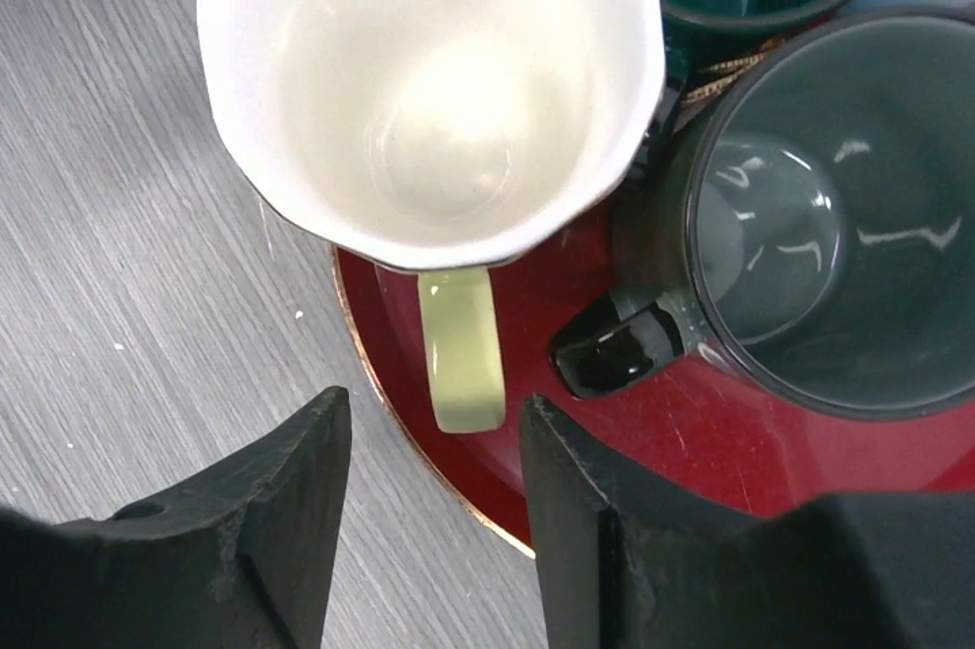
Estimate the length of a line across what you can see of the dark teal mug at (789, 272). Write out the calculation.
True size ≈ 7.9 cm
Endpoints: (789, 42), (789, 399)
Apparent size = 399 - 42 = 357 px
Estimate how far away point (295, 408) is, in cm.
22.9
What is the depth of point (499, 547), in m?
0.23
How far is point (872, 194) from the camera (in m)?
0.18
